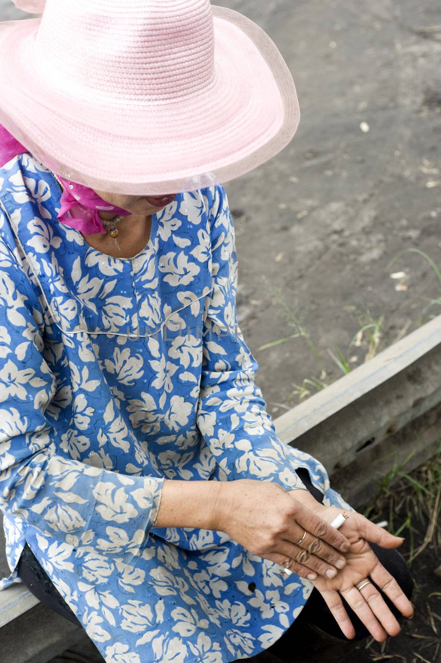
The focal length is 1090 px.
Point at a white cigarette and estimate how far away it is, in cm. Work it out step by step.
Pixel: (333, 524)
Edges: (286, 573), (343, 516)
Size in the image = √((343 − 286)² + (573 − 516)²) = 81 px
Actual size ≈ 8.2 cm
Depth = focal length × actual size ÷ size in the image = 1090 × 8.2 ÷ 81 = 110.3 cm
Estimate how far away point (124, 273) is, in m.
1.063
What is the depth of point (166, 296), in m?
1.122
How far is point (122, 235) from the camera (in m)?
1.064
